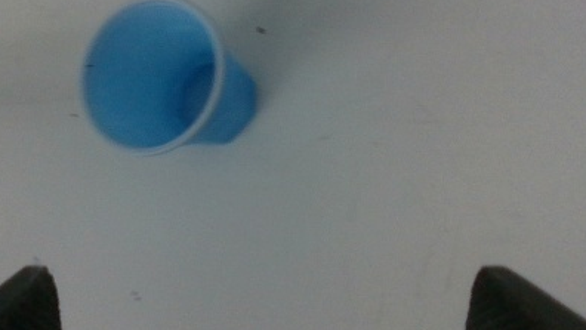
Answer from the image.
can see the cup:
Yes.
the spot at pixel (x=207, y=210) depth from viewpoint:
36cm.
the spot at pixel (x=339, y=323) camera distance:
33cm.
